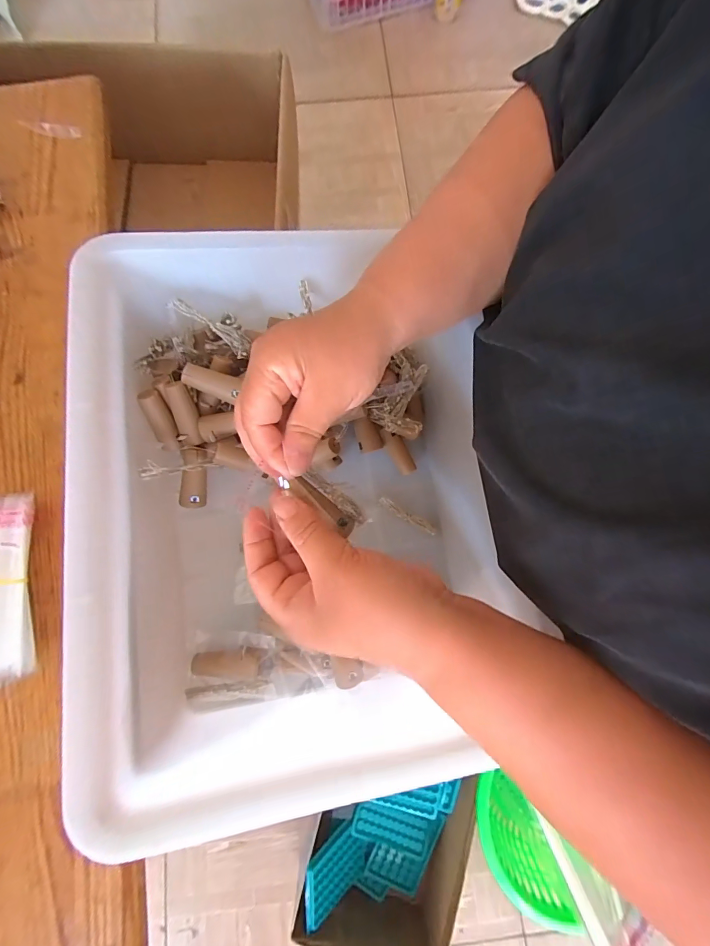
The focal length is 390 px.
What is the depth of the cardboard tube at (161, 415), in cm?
31.4
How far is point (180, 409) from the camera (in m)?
0.30
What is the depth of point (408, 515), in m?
0.35
